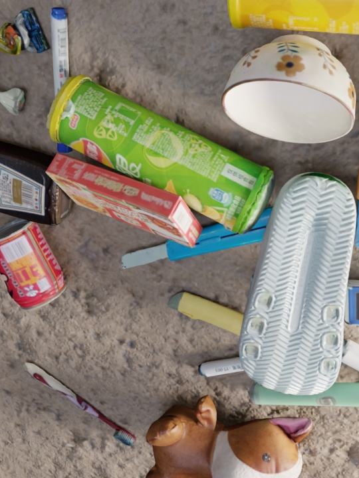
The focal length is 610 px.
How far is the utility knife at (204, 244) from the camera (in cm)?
66.0
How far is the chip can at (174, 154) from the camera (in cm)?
59.4
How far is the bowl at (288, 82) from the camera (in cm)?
52.2
